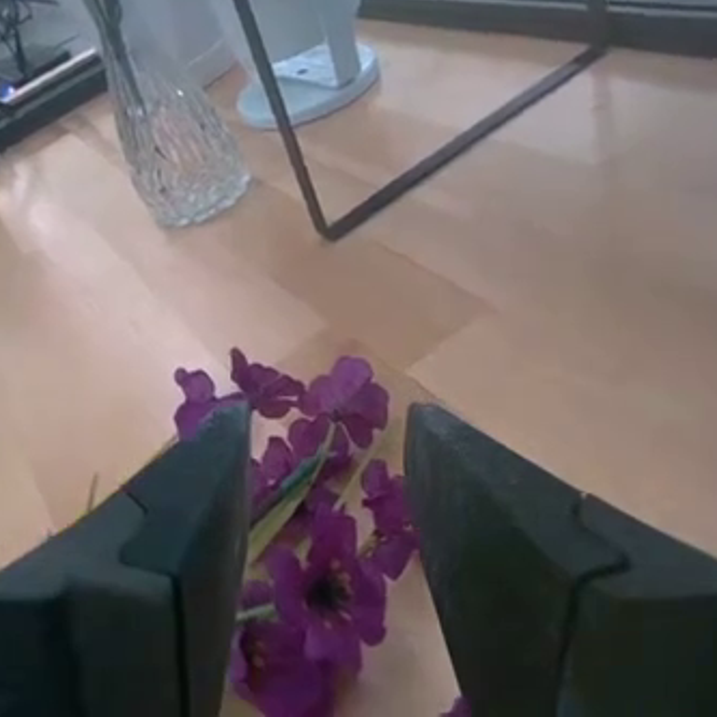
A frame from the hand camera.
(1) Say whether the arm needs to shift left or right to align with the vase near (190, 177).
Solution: left
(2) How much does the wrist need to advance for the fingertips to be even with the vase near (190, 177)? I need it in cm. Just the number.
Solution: 32
